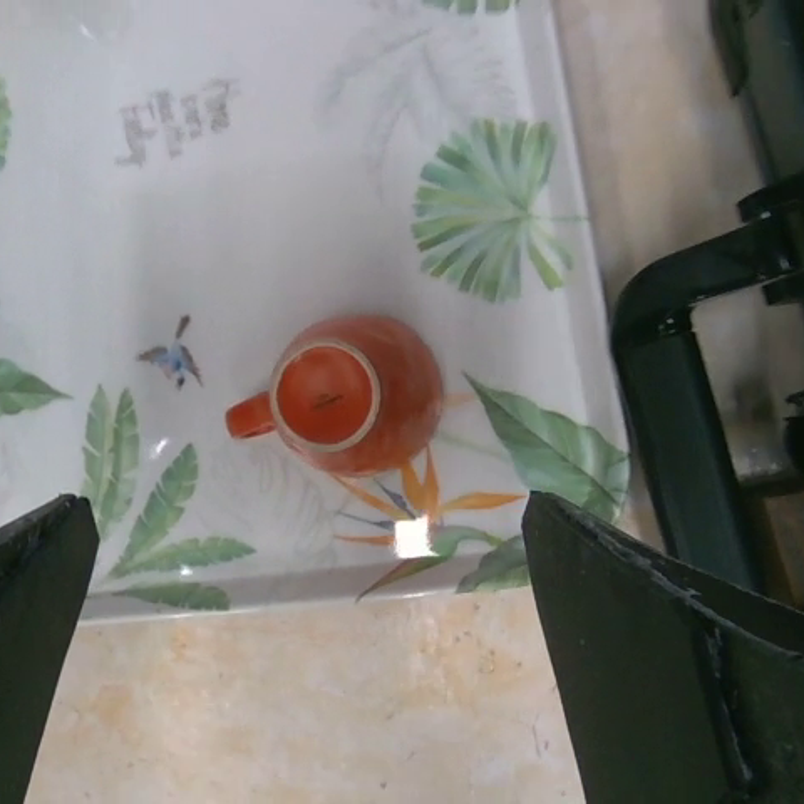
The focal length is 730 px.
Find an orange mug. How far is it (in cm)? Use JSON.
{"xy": [349, 402], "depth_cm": 24.1}
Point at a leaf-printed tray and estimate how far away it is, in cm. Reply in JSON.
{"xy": [200, 175], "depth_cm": 31.5}
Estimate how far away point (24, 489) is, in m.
0.343
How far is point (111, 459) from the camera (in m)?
0.328
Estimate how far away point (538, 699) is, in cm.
27.9
